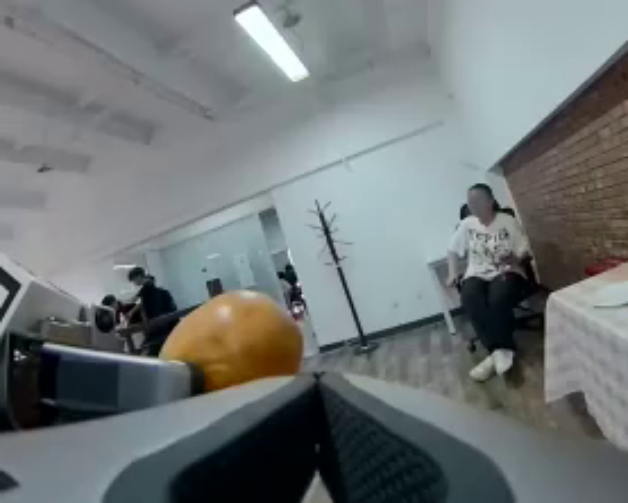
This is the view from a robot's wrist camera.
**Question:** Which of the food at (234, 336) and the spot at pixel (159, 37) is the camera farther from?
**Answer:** spot at pixel (159, 37)

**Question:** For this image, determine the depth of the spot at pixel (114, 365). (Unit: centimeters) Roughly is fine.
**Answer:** 15

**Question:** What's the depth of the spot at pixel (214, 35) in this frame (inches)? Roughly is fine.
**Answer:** 114

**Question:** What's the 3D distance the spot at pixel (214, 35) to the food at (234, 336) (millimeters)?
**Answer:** 3601

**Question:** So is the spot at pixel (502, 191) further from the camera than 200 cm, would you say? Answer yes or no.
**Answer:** Yes.

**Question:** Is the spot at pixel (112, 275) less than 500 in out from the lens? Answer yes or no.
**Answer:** Yes.

